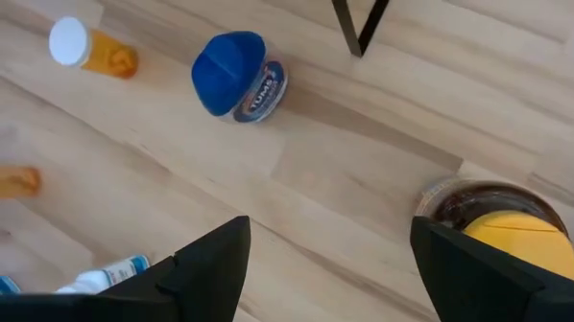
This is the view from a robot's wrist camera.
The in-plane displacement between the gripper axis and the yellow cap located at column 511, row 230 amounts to 84 millimeters right and 18 millimeters down.
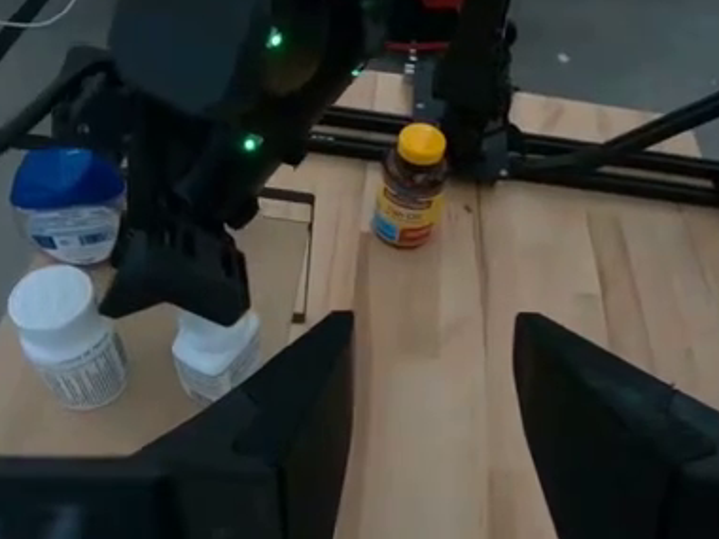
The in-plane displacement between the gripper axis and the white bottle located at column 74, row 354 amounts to 189 millimeters left and 125 millimeters down.
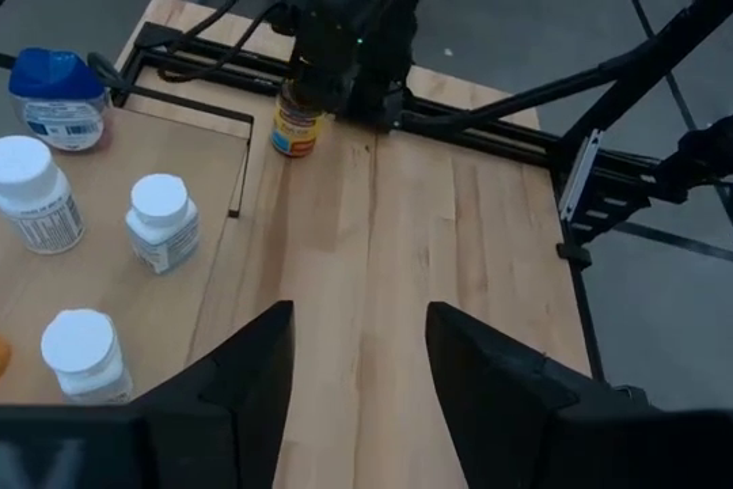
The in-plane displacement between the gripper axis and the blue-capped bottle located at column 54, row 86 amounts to 230 millimeters left and 59 millimeters up.
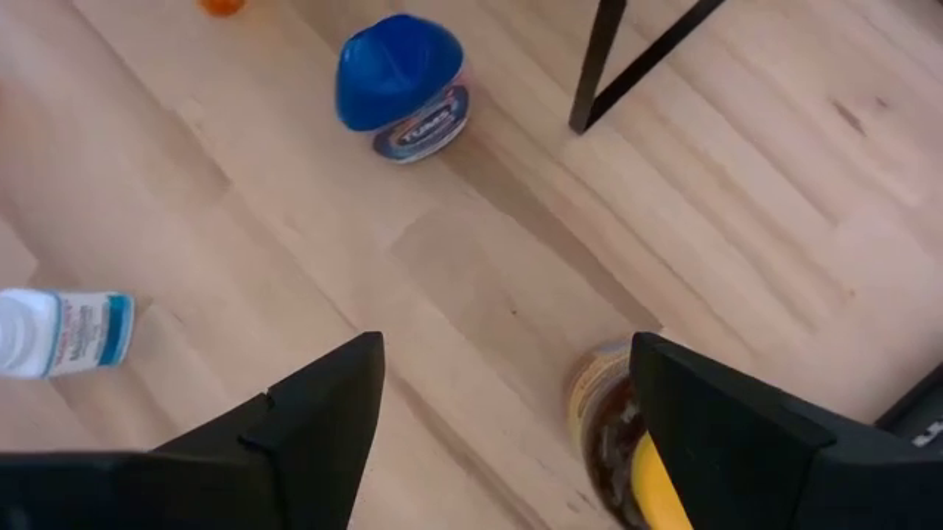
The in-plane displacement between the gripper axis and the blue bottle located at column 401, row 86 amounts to 42 millimeters left and 57 millimeters up.
